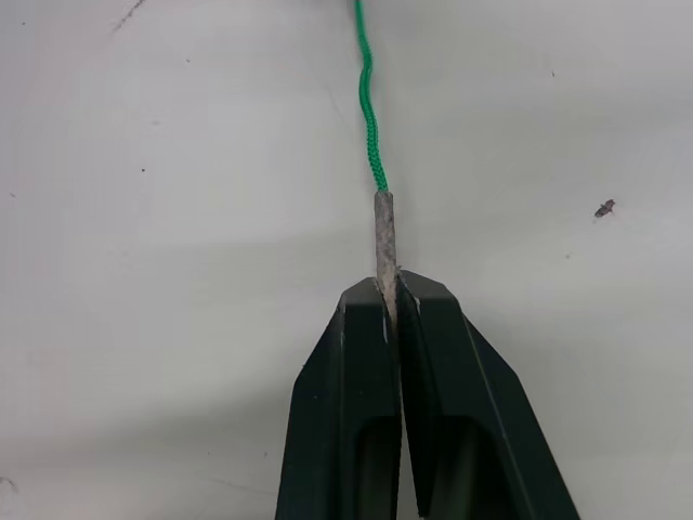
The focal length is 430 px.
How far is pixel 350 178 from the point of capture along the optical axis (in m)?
0.11

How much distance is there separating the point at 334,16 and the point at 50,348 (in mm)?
122

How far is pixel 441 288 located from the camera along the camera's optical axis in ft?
0.28

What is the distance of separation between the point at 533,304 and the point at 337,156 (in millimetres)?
63

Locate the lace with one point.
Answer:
(368, 120)

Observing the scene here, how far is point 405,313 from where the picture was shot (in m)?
0.08

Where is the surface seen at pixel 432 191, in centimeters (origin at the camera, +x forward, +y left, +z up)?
(11.2, -2.3, 1.7)

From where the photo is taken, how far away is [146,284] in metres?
0.10

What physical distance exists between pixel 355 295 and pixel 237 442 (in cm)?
4.1

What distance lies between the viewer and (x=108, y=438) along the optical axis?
9.0 cm

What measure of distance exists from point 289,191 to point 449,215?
42 millimetres

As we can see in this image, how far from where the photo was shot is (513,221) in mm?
111

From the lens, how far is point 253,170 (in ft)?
0.37

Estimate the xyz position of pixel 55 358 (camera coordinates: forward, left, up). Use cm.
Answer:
(9.5, 6.6, -2.3)

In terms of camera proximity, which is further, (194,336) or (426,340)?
(194,336)

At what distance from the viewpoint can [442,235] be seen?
0.354ft

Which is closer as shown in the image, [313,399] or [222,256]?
[313,399]

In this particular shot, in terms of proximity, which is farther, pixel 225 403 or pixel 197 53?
pixel 197 53
